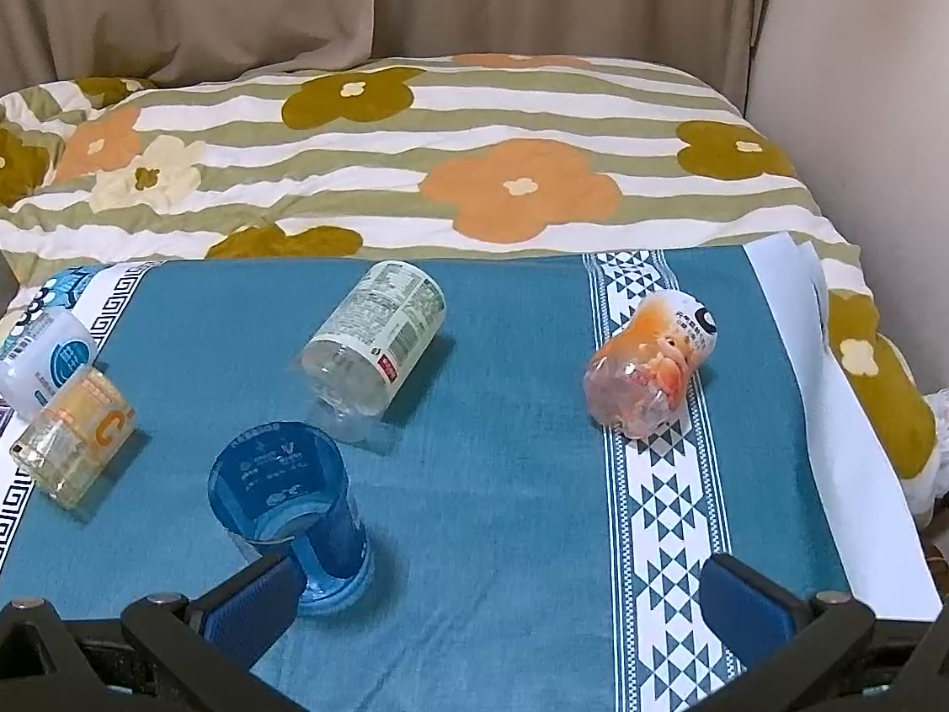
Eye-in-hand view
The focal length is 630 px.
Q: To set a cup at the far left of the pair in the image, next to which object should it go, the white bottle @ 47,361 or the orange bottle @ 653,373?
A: the white bottle
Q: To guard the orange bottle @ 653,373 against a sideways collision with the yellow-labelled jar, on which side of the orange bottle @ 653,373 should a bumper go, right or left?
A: left
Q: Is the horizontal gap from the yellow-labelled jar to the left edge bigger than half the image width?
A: no
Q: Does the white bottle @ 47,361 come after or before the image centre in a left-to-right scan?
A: before
